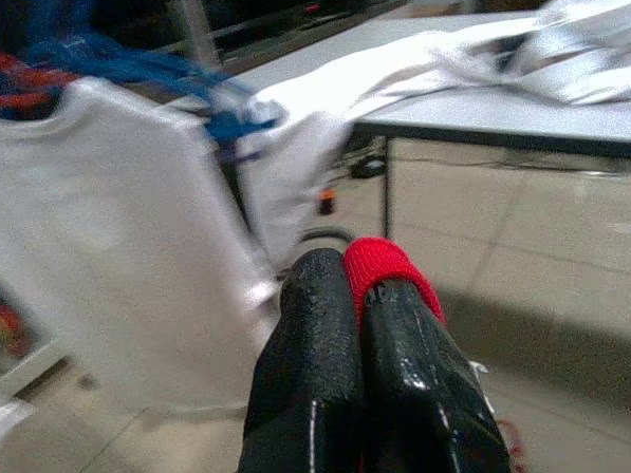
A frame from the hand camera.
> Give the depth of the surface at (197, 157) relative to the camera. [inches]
14.8
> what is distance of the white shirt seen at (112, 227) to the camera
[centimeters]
45.5
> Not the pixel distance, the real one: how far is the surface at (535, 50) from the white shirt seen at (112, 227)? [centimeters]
46.5
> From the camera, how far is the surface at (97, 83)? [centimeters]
37.5
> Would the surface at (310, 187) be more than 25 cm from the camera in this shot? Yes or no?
yes
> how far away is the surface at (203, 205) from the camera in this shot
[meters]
0.403
